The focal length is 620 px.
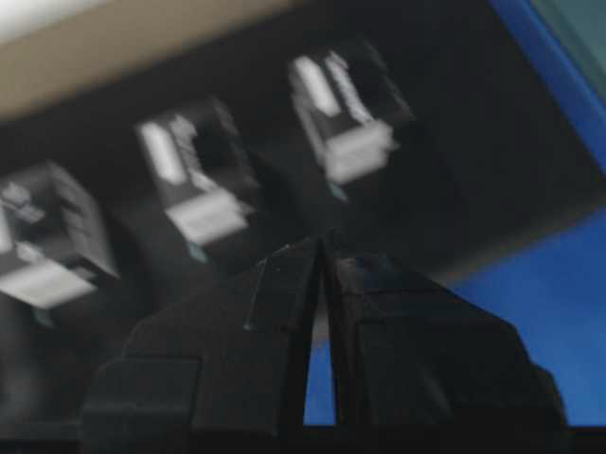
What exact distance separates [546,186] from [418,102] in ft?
0.325

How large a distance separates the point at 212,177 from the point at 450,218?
151 mm

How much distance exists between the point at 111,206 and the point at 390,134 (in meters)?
0.188

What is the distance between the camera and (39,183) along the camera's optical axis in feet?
1.153

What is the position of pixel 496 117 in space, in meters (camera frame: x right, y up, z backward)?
(0.131, 0.079, -0.409)

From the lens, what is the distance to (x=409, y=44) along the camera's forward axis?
0.427 metres

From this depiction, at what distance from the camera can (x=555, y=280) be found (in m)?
0.422

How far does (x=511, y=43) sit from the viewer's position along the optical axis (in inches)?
16.84

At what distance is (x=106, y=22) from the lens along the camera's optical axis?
0.395 m

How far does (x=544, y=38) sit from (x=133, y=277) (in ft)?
1.055

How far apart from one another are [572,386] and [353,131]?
0.221 metres

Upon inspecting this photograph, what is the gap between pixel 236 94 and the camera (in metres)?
0.417

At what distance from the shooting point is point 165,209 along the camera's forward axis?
1.306ft

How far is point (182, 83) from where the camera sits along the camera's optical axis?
16.74 inches

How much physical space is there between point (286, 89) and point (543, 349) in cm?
24.5

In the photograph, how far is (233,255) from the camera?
14.97 inches

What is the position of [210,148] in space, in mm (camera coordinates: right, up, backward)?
(-51, 51, -356)

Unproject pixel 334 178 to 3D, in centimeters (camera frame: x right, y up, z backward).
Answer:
(2.3, 3.7, -39.5)
